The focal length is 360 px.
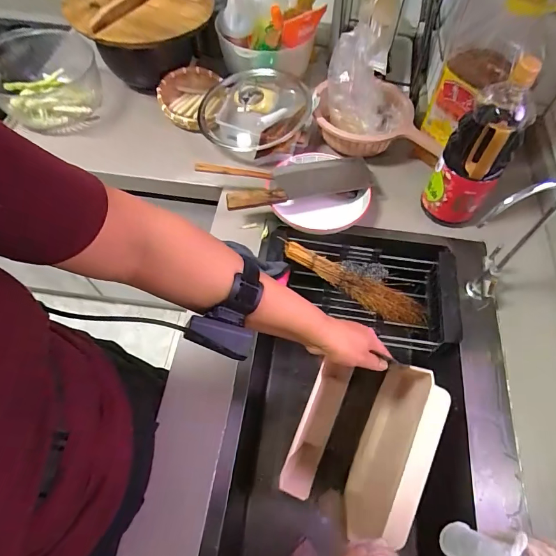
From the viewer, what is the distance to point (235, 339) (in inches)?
15.04

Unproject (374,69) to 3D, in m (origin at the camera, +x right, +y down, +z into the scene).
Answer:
(0.215, -0.459, 0.832)

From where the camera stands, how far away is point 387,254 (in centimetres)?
74.3

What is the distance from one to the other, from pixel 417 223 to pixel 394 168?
0.15 metres

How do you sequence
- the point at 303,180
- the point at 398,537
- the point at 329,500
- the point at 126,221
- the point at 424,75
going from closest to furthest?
the point at 126,221
the point at 398,537
the point at 329,500
the point at 303,180
the point at 424,75

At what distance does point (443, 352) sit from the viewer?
638 mm

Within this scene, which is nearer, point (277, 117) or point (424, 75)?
point (277, 117)

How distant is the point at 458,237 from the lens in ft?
2.43

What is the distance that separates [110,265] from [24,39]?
0.94 metres

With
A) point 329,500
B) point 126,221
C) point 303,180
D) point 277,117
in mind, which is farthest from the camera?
point 277,117

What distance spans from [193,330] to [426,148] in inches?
26.10

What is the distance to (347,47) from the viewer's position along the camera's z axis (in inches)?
29.03

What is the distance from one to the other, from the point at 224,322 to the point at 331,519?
0.47 m

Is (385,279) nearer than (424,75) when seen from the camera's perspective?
Yes

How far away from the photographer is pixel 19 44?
956mm

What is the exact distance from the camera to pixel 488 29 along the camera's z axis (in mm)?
635

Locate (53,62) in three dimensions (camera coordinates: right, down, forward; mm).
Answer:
(-556, -534, 969)

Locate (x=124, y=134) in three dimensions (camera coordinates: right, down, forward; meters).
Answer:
(-0.436, -0.405, 1.084)

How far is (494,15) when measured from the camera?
2.021 ft

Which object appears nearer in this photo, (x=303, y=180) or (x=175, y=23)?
(x=303, y=180)

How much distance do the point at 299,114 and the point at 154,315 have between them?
1046mm

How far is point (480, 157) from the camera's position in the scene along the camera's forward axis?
1.998 feet

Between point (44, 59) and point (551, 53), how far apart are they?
1168 mm
